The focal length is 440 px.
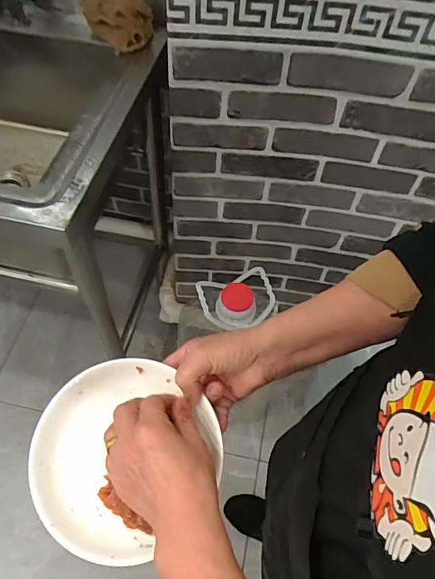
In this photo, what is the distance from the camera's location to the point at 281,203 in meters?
1.014

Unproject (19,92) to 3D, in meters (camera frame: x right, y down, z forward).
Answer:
(-0.504, -0.503, 1.141)

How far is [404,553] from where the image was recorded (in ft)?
0.622

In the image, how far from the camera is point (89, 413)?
1.429 ft

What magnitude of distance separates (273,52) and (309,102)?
107mm

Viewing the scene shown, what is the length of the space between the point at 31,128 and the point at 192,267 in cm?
57.0

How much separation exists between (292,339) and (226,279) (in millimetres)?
872

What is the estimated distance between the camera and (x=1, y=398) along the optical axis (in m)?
1.292

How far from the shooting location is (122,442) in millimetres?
362

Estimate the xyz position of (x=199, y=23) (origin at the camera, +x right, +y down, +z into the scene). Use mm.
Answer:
(-31, -447, 763)

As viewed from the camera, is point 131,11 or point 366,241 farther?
point 366,241

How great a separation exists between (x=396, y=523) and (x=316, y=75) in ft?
2.457

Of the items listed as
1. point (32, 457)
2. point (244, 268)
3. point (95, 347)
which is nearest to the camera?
point (32, 457)

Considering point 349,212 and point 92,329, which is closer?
point 349,212

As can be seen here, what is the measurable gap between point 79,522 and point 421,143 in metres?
0.815

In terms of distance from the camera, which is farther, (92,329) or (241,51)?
(92,329)

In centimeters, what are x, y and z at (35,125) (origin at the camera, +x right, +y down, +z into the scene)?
(-49.3, -44.4, 120.7)

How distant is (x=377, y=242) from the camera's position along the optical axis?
1.061 meters

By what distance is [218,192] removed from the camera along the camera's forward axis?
1002mm

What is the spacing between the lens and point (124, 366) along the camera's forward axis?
43.4 cm

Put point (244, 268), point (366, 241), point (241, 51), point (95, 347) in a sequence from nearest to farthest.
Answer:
point (241, 51) < point (366, 241) < point (244, 268) < point (95, 347)

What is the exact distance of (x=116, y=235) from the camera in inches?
61.84

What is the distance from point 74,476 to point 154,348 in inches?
38.43
